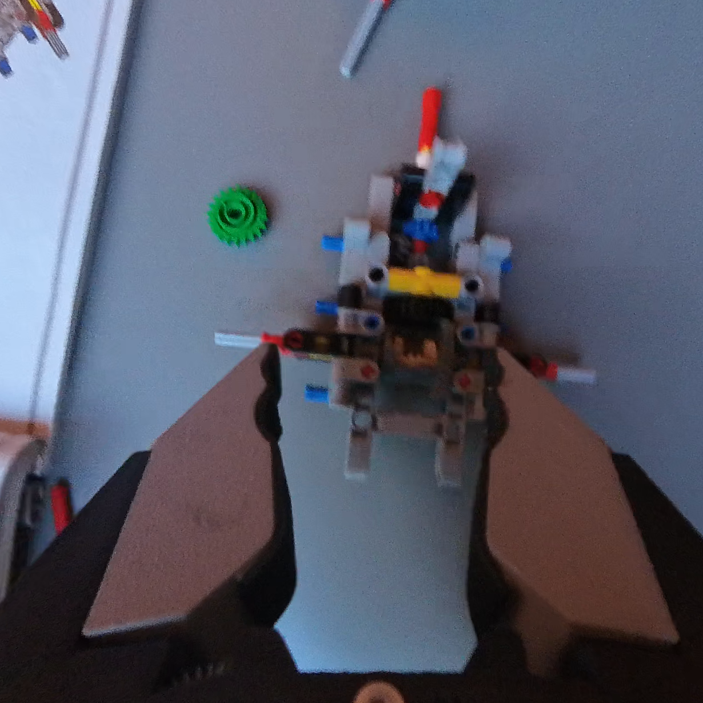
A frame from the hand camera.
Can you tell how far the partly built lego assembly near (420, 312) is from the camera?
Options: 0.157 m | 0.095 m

0.157 m

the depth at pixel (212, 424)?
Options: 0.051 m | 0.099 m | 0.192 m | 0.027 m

0.099 m

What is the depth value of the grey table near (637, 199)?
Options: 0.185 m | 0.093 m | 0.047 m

0.185 m

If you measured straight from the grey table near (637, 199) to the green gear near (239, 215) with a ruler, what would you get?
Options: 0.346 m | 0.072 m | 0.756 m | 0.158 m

0.158 m

